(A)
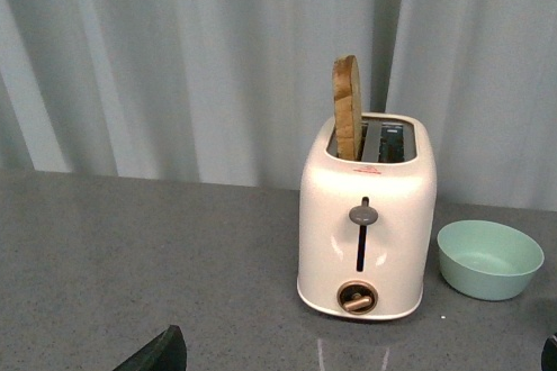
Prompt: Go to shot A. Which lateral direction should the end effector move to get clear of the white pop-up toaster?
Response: left

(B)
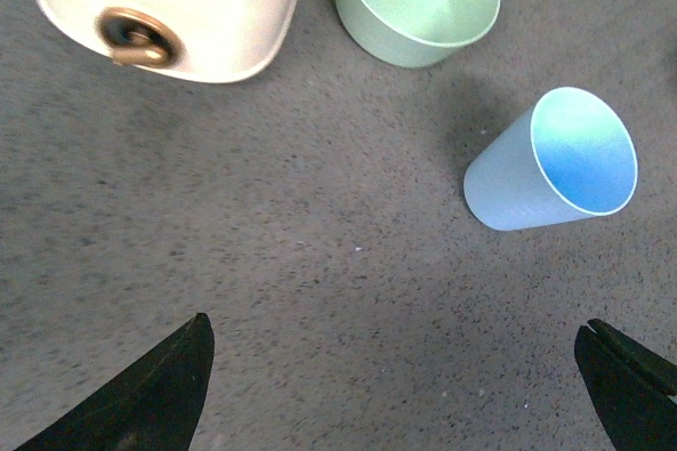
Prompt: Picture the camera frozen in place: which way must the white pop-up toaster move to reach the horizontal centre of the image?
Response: right

